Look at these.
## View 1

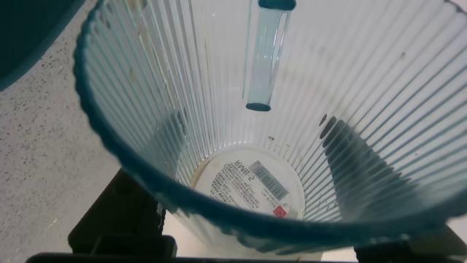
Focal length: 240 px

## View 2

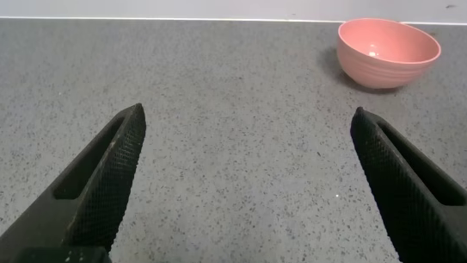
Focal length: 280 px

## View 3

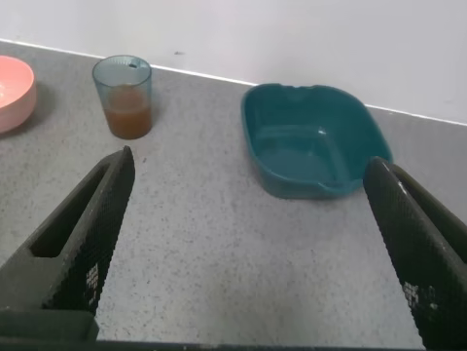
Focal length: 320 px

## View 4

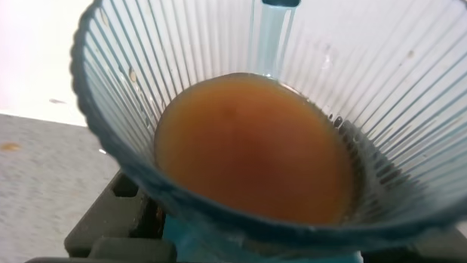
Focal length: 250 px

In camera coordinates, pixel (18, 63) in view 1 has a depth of 10.4 cm.
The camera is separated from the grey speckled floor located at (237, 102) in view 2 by 41.4 cm.
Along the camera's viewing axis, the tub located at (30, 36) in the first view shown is 10.6 cm out.
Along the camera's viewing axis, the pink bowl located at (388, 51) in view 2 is 47.2 cm out.
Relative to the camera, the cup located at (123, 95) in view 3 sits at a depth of 44.4 cm.
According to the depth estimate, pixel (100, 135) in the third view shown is 51.7 cm from the camera.
